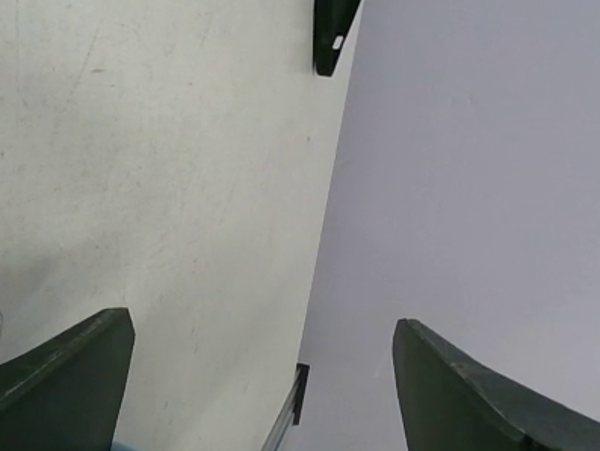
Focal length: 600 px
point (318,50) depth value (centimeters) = 44.2
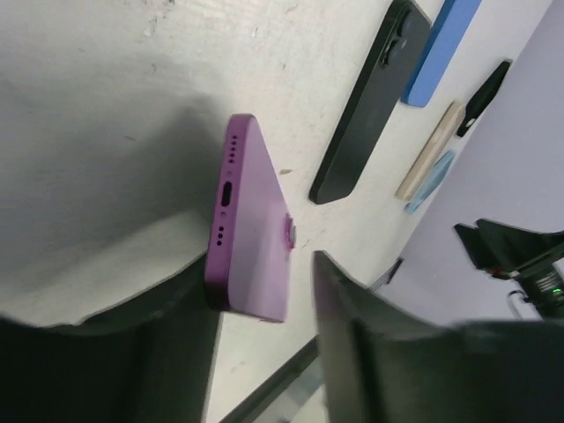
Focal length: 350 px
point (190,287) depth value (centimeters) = 9.8
